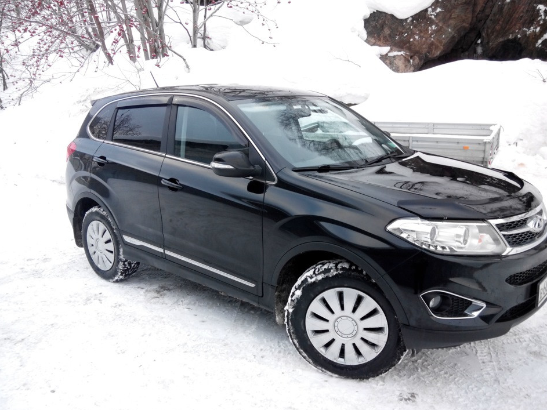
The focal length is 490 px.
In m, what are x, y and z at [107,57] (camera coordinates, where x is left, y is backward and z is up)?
(4.11, -12.22, 3.65)

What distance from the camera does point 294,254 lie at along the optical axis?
3079mm

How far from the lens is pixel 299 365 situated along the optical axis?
3.25 m

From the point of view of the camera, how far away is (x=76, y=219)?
192 inches

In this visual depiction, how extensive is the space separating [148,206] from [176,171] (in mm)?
443

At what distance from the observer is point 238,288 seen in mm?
3501

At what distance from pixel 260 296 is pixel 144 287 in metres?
1.62

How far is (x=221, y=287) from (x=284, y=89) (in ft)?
6.05

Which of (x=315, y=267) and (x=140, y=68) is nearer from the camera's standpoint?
(x=315, y=267)

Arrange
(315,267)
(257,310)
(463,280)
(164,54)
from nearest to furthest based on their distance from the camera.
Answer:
(463,280)
(315,267)
(257,310)
(164,54)

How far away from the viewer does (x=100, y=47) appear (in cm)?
1297

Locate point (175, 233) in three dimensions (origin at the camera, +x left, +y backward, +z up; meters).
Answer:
(0.76, -3.82, -0.22)

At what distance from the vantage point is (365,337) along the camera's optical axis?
9.53ft

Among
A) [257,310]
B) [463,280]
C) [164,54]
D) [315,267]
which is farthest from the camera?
[164,54]

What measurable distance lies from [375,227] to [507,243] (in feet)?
2.35

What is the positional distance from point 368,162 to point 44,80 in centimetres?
1272

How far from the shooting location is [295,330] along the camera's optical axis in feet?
10.3

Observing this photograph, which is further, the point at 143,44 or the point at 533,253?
the point at 143,44

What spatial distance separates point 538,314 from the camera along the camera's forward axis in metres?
3.80

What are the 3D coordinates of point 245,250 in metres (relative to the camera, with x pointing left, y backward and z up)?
(0.19, -3.36, -0.31)

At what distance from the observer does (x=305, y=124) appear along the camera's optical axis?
3.67 meters

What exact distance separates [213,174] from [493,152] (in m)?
4.27
